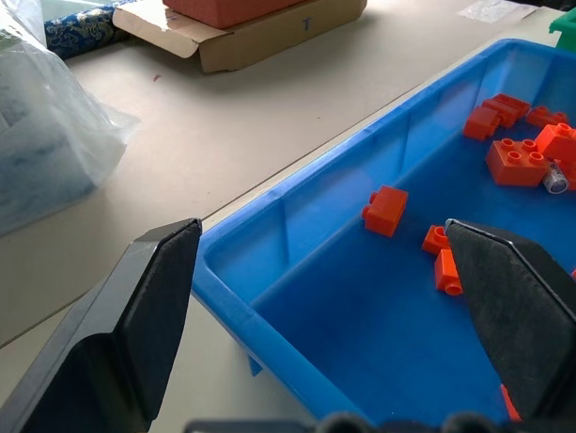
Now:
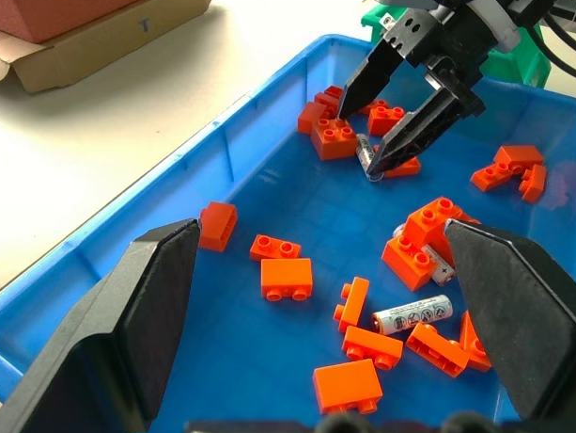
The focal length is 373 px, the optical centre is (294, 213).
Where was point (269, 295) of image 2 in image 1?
[448, 287]
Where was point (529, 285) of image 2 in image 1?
on the gripper
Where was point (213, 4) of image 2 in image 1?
[366, 11]
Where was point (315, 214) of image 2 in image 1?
[486, 216]
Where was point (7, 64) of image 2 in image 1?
[197, 43]
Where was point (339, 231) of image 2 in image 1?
hidden
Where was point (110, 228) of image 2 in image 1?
[309, 186]
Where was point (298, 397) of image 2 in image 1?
[479, 400]
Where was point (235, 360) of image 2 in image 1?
[407, 346]
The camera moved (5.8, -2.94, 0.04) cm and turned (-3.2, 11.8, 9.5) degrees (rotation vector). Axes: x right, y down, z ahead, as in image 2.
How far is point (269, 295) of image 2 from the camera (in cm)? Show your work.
Same point in image 1: (448, 287)
Lens distortion: small
Corrected for the turn = (448, 287) rotated by (3.2, -11.8, -9.5) degrees = (371, 243)
Parallax in x = 371 − 269 = 102 px
Pixels from centre = 371 − 294 = 77 px
Depth = (focal length × move right − pixels from centre × move ahead) / parallax = (373 × 5.8 − 77 × 0.04) / 102 = (2163.4 − 3.08) / 102 = 2160.32 / 102 = 21.2 cm
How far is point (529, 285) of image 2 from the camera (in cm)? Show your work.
Same point in image 1: it moves with the camera, so can't triangulate
Estimated depth ≈ 6.7 cm
